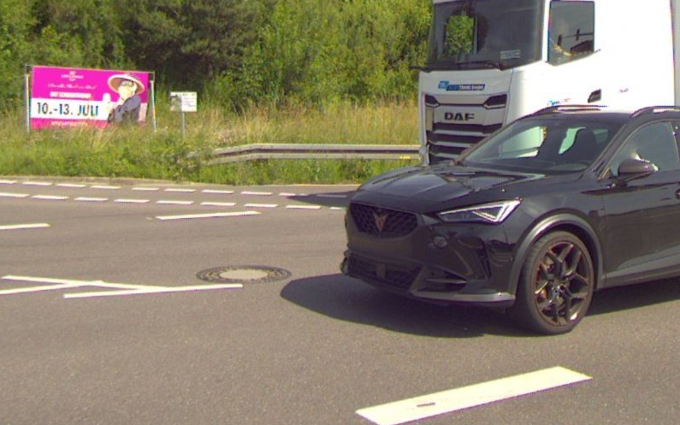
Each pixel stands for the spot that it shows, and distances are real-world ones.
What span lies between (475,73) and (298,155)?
20.7 feet

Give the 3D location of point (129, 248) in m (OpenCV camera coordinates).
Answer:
(-2.11, 0.34, 8.48)

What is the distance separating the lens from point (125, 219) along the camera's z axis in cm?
1063

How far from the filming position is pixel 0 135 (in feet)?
60.4

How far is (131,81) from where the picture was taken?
22.9m

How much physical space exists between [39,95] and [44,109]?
0.38 m

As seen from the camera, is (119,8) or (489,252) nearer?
(489,252)

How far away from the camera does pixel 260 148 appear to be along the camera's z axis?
1728cm

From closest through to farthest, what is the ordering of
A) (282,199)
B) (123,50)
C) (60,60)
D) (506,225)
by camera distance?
1. (506,225)
2. (282,199)
3. (60,60)
4. (123,50)

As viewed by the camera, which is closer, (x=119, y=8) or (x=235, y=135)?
(x=235, y=135)

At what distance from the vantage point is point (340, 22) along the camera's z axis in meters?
35.7

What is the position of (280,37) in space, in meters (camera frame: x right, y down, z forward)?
(-2.09, -5.81, 28.62)

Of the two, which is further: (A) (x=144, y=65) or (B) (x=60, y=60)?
(A) (x=144, y=65)

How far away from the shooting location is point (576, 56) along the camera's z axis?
11.3 metres

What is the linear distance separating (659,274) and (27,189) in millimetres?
9860

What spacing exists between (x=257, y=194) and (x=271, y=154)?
3.71m

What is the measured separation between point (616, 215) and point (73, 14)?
24388 millimetres

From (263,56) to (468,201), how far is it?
22996 millimetres

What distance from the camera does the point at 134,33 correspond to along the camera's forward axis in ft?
90.5

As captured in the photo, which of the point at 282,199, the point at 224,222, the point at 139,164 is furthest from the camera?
the point at 139,164

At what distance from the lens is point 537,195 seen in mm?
6003

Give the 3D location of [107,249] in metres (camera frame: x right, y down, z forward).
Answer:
(-2.35, 0.34, 8.55)

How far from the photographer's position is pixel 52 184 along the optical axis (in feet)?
47.3
